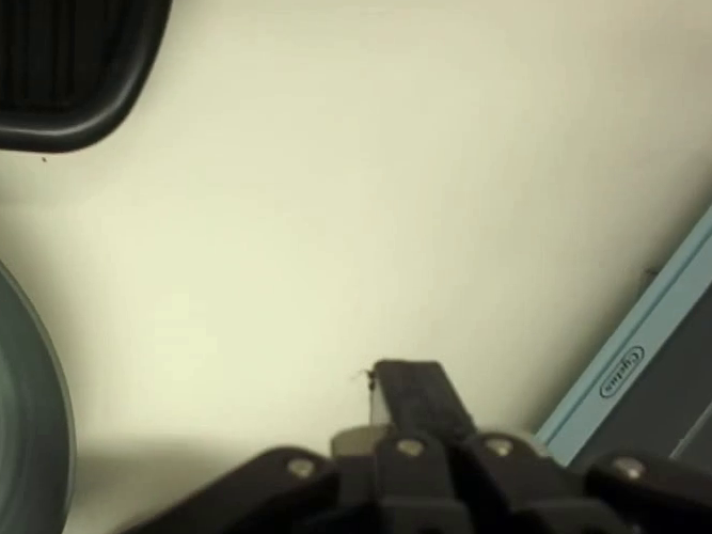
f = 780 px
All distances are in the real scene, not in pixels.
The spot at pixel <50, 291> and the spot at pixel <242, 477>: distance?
243 mm
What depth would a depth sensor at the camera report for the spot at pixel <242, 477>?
115 mm
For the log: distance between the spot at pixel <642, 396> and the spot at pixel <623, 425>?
15 mm
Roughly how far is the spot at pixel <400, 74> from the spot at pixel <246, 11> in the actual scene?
70 mm
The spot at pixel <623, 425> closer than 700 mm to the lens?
Yes
